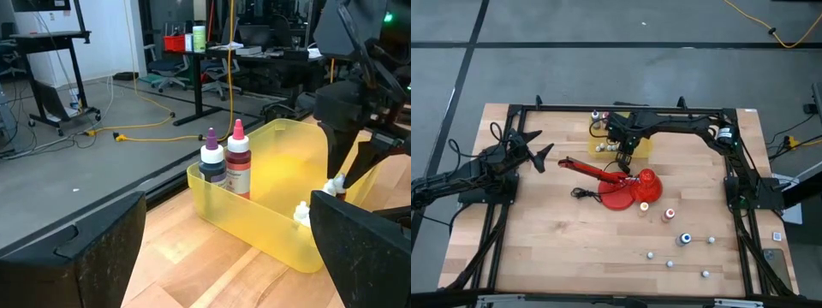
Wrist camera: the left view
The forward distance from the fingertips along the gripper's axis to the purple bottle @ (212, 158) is 218mm.
